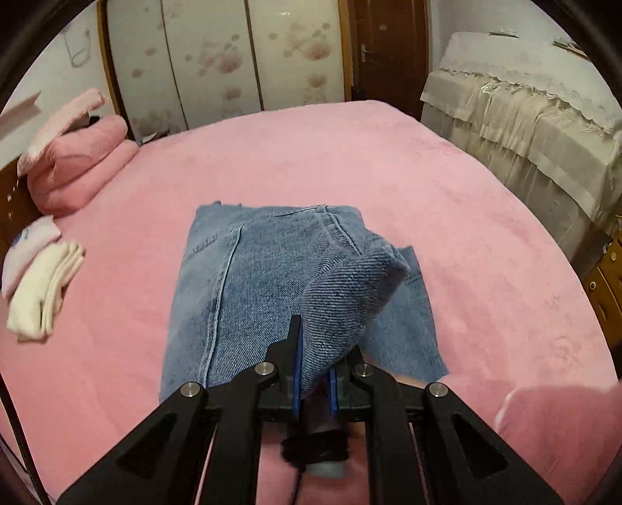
Q1. Which of these is closer to the viewer: the spot at pixel (124, 338) or the spot at pixel (146, 186)?
A1. The spot at pixel (124, 338).

Q2. Which of these is closer to the viewer: the pink bed cover seen at (486, 272) or the spot at pixel (275, 70)?
A2. The pink bed cover seen at (486, 272).

Q3. Which of these is closer to the viewer: the spot at pixel (315, 175) or the spot at pixel (179, 180)?
A3. The spot at pixel (315, 175).

Q4. Which of these is closer to the viewer: the spot at pixel (146, 174) or the spot at pixel (170, 276)?
A4. The spot at pixel (170, 276).

